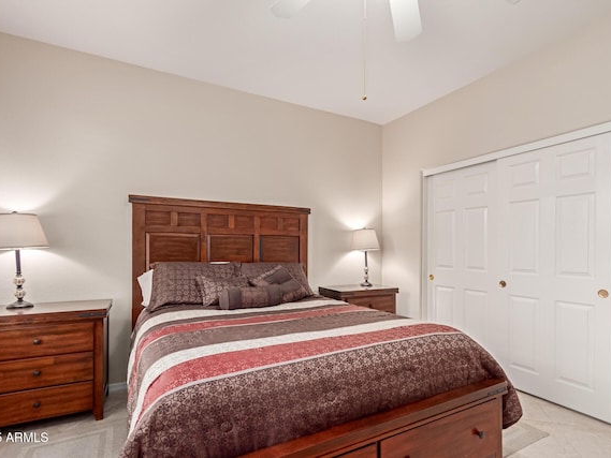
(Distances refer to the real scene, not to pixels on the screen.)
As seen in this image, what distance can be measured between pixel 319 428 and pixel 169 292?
1.69 metres

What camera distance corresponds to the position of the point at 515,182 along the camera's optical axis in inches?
116

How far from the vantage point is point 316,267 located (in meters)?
3.96

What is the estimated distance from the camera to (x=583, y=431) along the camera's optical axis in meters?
2.25

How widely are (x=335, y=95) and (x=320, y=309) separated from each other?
2.30m

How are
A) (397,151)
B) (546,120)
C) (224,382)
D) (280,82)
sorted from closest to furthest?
(224,382), (546,120), (280,82), (397,151)

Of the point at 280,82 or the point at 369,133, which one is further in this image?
the point at 369,133

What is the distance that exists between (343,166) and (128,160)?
90.0 inches

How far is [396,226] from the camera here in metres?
4.22

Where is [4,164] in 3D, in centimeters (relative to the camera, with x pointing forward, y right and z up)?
(267, -224, 48)

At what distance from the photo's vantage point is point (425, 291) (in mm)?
3865

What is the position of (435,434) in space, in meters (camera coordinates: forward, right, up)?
(1.57, 0.59, -0.94)

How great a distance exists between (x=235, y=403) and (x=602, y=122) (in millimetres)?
2936

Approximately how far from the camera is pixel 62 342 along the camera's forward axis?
7.84ft

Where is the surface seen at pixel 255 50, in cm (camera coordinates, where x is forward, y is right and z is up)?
(282, -40, 144)

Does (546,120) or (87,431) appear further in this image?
(546,120)

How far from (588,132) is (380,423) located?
2515mm

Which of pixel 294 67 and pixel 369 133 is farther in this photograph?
pixel 369 133

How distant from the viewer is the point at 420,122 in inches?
154

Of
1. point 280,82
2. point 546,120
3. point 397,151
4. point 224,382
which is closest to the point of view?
point 224,382

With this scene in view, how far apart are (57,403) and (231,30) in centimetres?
285

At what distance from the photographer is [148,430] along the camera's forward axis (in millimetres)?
1099

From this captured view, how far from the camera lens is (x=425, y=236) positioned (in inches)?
153
